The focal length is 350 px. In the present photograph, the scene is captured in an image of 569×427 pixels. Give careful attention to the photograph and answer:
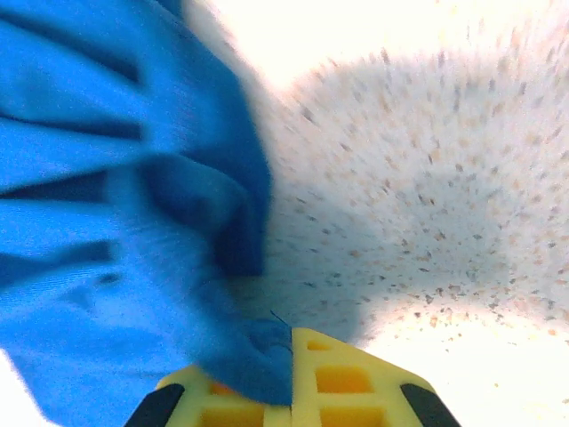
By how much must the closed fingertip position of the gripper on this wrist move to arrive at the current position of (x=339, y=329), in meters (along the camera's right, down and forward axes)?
(0.020, 0.009, 0.043)

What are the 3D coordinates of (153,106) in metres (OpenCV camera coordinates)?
(-0.051, -0.043, 0.133)

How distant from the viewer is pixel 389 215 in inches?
5.01

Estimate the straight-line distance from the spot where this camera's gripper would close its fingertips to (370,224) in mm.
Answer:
57

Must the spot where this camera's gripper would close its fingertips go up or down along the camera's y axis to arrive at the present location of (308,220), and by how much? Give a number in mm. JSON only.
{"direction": "up", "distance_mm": 33}

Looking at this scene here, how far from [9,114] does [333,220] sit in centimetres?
15.0

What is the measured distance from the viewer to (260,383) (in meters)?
0.065

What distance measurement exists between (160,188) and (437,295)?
0.105 metres

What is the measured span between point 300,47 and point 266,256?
86 millimetres

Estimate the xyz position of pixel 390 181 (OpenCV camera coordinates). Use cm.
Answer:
(3.8, -1.3, 12.7)

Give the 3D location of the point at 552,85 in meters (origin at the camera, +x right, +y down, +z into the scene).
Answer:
(0.083, -0.041, 0.107)

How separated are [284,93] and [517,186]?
0.298ft

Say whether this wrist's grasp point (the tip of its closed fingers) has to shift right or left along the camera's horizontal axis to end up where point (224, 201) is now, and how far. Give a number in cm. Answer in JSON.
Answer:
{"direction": "left", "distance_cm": 2.4}

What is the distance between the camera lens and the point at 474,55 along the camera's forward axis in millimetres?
115

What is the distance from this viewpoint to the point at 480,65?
114 millimetres

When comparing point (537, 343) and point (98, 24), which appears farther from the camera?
point (98, 24)

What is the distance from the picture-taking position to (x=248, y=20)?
146 millimetres

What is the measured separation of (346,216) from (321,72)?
57mm

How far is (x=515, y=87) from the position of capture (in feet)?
0.363

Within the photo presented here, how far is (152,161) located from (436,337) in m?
0.121

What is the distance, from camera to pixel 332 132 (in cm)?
13.4

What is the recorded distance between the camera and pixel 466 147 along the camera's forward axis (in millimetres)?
117

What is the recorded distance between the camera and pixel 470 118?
11.6cm

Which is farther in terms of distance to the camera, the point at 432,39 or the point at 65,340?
the point at 65,340

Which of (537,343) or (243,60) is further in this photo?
(243,60)
